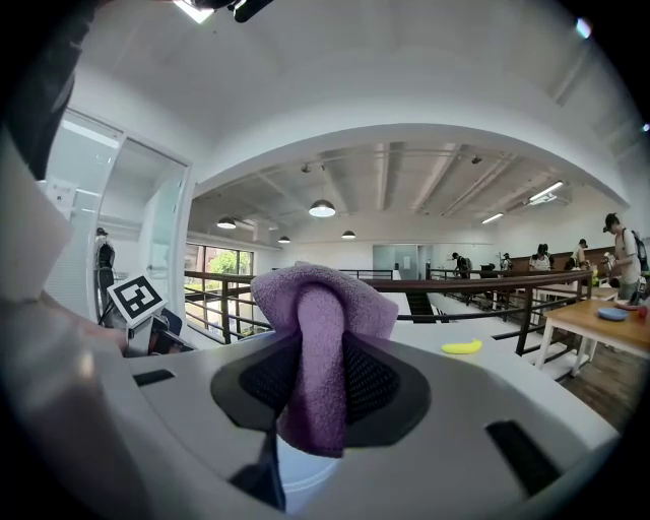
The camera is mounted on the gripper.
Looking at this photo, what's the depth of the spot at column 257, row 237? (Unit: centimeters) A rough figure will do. Close to 499 centimeters.
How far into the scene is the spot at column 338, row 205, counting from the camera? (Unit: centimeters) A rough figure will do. I'd say 604 centimeters.
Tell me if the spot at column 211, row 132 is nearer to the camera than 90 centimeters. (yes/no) No
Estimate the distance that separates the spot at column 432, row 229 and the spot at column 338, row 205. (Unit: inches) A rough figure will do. It comes to 166 inches.
